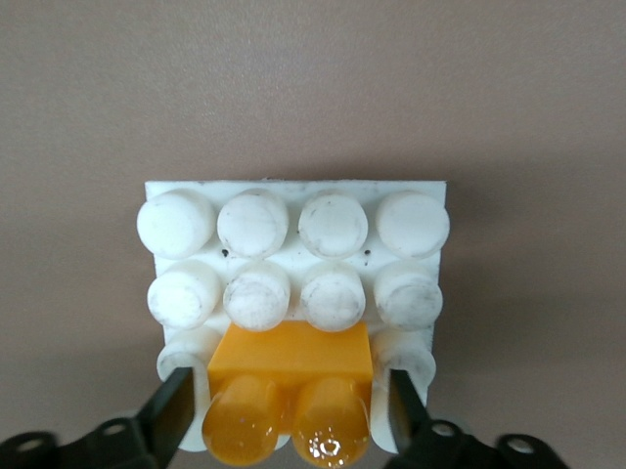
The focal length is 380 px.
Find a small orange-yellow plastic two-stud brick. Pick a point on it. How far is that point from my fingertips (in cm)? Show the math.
Where the fingertips would meet: pixel (292, 381), depth ≈ 16.4 cm
Small orange-yellow plastic two-stud brick: pixel (296, 380), depth ≈ 13.8 cm
Forward = object depth − fingertip depth = 13.8 − 16.4 = -2.6 cm
Right of the fingertips ≈ 0.3 cm
Down from the fingertips ≈ -1.1 cm
Distance = √(forward² + right² + down²) = √((-2.6)² + 0.3² + (-1.1)²) = 2.8 cm
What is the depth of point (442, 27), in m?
0.147
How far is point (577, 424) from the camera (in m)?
0.197
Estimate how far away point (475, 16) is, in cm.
14.6
